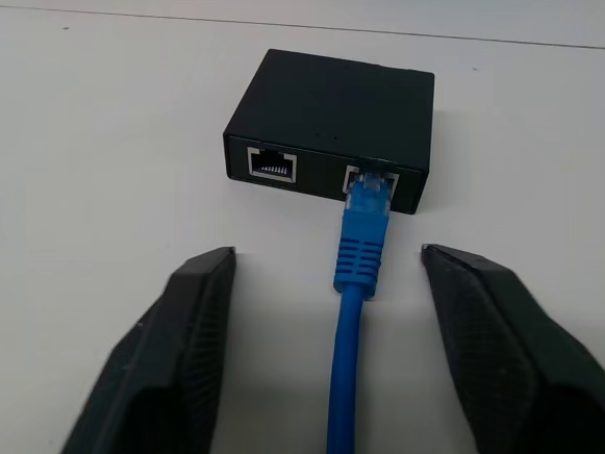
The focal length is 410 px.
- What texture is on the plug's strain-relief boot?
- Raised horizontal ridges
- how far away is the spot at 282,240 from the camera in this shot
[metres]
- 0.120 meters
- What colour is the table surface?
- The table surface is white or light grey.
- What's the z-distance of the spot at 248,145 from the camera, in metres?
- 0.115 meters
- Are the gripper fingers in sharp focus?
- No, the gripper fingers look rather blurry.
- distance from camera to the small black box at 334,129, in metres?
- 0.116 meters
